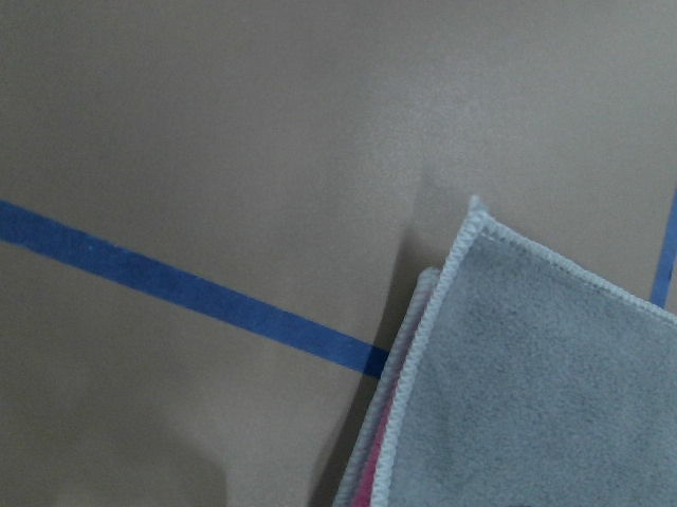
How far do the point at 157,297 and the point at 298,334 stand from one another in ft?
0.151

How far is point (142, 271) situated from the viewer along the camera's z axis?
147mm

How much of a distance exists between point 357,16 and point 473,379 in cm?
13.8

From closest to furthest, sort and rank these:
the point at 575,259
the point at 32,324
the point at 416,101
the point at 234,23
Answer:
the point at 32,324 → the point at 234,23 → the point at 416,101 → the point at 575,259

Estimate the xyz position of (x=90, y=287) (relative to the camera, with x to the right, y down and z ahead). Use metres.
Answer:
(-0.072, 0.009, 0.142)

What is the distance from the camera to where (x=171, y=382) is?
14.9 cm

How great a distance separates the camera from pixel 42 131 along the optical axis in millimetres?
139

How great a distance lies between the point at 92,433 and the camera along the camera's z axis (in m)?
0.141

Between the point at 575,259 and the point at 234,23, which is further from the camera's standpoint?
the point at 575,259

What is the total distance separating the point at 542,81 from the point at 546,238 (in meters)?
0.065

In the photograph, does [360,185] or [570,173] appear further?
[570,173]

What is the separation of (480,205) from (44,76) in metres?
0.150

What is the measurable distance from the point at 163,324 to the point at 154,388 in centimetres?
1.9

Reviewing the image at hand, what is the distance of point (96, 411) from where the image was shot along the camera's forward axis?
0.142 m

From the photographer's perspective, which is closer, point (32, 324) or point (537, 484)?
point (32, 324)

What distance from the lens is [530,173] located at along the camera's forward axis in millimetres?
198

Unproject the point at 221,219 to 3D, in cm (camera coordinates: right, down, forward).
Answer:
(-3.7, -1.2, 15.6)

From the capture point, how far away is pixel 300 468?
0.161 metres

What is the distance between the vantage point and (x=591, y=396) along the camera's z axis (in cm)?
19.8

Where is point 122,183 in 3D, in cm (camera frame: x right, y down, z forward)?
(-6.4, -2.2, 14.6)

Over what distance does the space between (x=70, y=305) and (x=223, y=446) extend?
0.063 meters

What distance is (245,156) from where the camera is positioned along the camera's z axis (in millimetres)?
159

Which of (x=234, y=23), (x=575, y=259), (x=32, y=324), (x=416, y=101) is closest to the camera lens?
(x=32, y=324)
